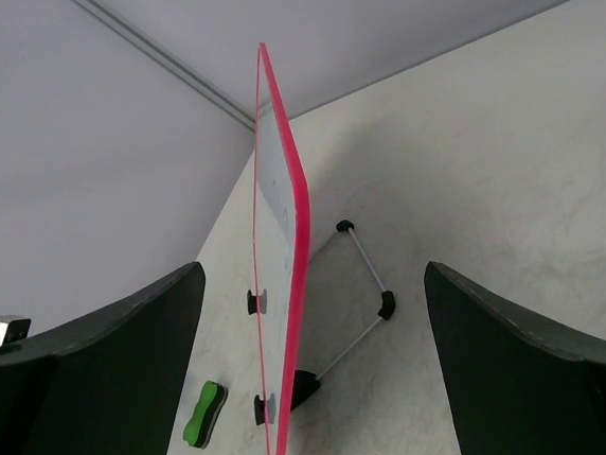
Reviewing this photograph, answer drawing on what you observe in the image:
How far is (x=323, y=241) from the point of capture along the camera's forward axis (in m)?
0.507

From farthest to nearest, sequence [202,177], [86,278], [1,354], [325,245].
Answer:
[202,177], [86,278], [325,245], [1,354]

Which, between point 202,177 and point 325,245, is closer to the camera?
point 325,245

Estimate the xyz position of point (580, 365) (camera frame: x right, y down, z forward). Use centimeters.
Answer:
(4.3, 2.1, 6.2)

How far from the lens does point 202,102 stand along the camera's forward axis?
928 millimetres

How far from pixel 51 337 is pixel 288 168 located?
137mm

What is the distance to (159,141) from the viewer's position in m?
0.882

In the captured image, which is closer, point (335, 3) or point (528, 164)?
point (528, 164)

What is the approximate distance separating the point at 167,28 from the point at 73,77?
204mm

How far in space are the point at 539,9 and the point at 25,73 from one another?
82.6 cm

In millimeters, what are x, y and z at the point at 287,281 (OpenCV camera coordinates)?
(-7, 27, 204)

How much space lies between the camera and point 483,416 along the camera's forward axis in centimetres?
9.8

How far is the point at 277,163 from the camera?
259mm

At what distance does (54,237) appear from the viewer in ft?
2.573

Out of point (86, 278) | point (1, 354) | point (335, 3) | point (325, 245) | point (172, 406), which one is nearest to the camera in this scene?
point (1, 354)

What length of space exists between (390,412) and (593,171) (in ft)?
0.746

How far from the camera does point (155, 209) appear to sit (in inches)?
34.50

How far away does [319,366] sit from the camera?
39.7 cm

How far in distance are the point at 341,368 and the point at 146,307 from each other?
302mm

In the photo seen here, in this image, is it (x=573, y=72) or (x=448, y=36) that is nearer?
(x=573, y=72)

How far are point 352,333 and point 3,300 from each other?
680 mm

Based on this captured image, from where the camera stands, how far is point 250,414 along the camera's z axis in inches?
17.81

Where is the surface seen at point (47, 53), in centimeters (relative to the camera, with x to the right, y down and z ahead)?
(-47.5, -32.3, 77.6)
